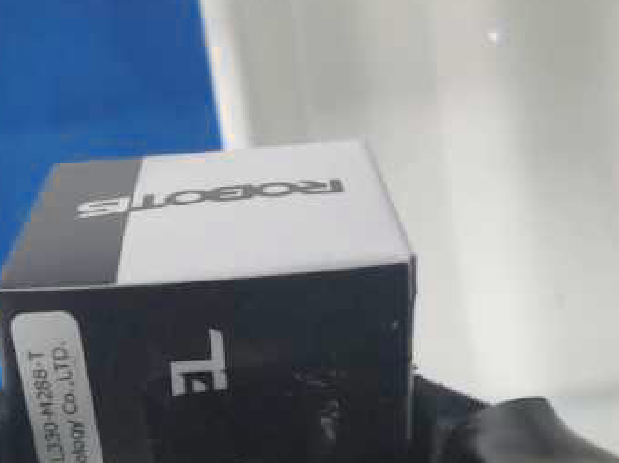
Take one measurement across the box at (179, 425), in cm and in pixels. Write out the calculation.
True size: about 4.5 cm
Edges: (23, 438), (407, 407)
Size in the image = sqrt((407 - 23)^2 + (438 - 407)^2) = 385 px
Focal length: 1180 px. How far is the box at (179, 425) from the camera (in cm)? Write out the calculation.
Depth = focal length * true size / size in the image = 1180 * 4.5 / 385 = 13.8 cm
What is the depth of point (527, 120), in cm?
38.6
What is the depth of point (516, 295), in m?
0.397
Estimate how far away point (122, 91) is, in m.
0.419
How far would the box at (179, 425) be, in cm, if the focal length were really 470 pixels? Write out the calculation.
Depth = focal length * true size / size in the image = 470 * 4.5 / 385 = 5.5 cm
